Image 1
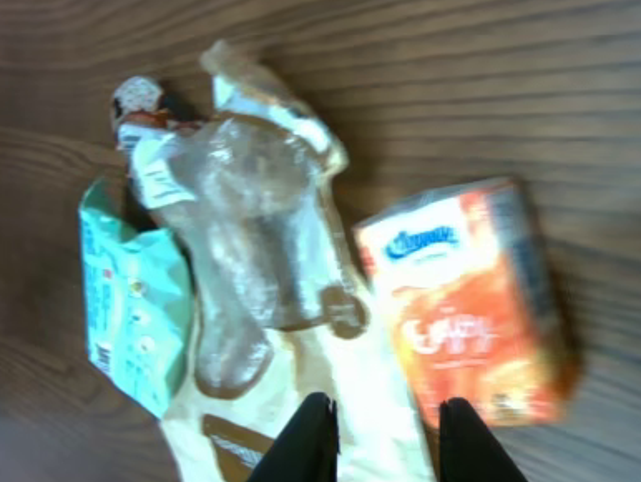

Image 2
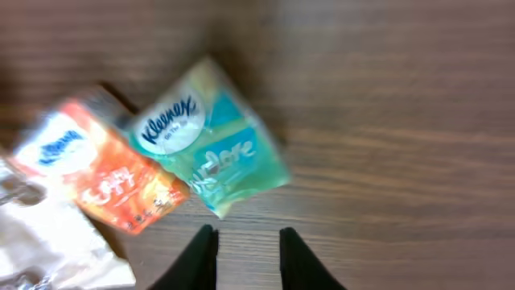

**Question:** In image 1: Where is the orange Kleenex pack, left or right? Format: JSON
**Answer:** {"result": "right"}

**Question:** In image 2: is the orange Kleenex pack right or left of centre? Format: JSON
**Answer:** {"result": "left"}

